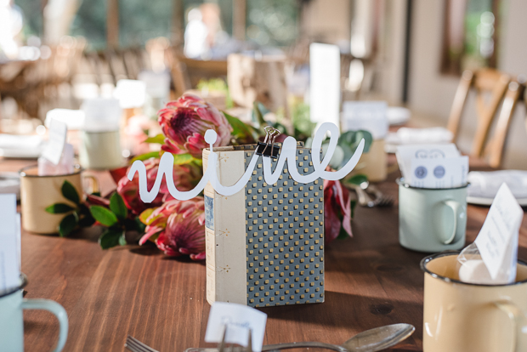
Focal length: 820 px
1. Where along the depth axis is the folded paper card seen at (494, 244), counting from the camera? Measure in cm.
77 centimetres
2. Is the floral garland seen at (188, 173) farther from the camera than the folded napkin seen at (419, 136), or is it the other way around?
the folded napkin
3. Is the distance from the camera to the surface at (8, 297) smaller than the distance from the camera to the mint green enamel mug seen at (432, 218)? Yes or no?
yes
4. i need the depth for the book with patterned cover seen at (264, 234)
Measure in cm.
87 centimetres
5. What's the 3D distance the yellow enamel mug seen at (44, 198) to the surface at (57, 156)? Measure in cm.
7 centimetres
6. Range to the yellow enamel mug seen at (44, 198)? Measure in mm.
1117 millimetres
